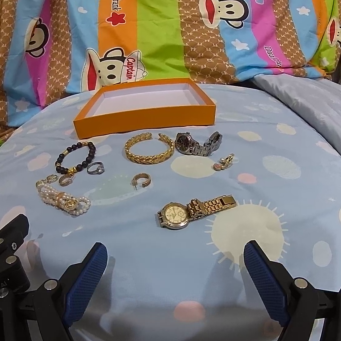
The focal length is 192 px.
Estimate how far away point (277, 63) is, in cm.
48.0
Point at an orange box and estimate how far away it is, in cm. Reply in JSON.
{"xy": [144, 122], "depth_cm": 25.2}
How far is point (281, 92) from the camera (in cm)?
36.1
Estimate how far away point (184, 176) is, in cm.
19.0
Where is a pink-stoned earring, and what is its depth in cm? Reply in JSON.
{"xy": [224, 163], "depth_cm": 20.1}
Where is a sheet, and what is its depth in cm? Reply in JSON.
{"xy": [313, 187], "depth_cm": 17.4}
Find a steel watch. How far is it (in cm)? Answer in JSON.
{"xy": [198, 144], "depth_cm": 21.0}
